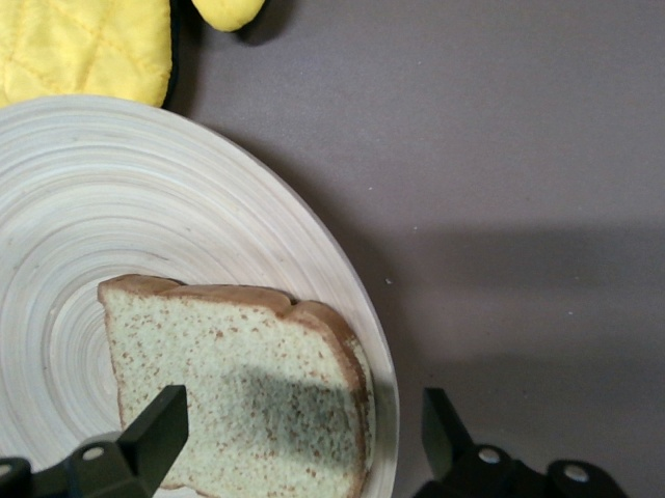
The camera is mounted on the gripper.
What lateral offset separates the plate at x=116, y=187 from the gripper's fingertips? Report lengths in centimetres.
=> In the left-right direction, the plate at x=116, y=187 is displaced from the claw by 9.7 centimetres left.
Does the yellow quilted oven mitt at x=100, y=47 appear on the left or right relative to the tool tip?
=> Relative to the gripper, the yellow quilted oven mitt at x=100, y=47 is on the left.
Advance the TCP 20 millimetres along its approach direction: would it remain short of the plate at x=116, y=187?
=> Yes.
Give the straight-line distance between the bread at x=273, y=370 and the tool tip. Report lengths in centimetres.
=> Straight-line range from the fingertips to the bread at x=273, y=370: 1.8 centimetres.
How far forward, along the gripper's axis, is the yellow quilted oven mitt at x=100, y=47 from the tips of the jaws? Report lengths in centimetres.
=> The remaining forward travel before the fingers are even with the yellow quilted oven mitt at x=100, y=47 is 4.1 centimetres.
